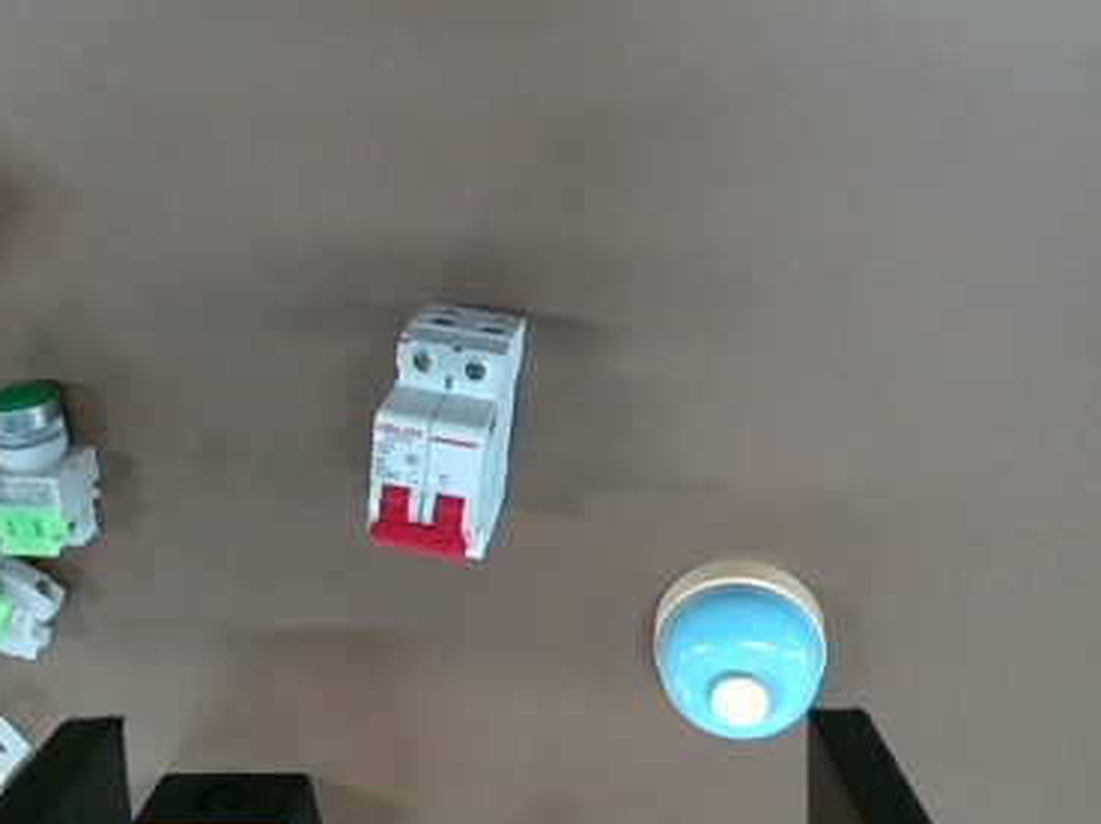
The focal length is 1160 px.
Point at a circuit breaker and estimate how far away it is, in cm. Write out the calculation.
Position in the image: (449, 434)
Opposite edges: (425, 554), (459, 308)
Span in pixels = sqrt((459 - 425)**2 + (554 - 308)**2) = 248 px
Real span ~ 8.5 cm
Distance = focal length * real span / span in pixels = 1160 * 8.5 / 248 = 39.8 cm
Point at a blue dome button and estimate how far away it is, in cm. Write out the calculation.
Position in the image: (738, 655)
Opposite edges: (727, 563), (752, 737)
Span in pixels = sqrt((752 - 727)**2 + (737 - 563)**2) = 176 px
Real span ~ 6.2 cm
Distance = focal length * real span / span in pixels = 1160 * 6.2 / 176 = 40.9 cm
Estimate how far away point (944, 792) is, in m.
0.453
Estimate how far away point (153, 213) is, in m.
0.423
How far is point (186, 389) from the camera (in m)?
0.446
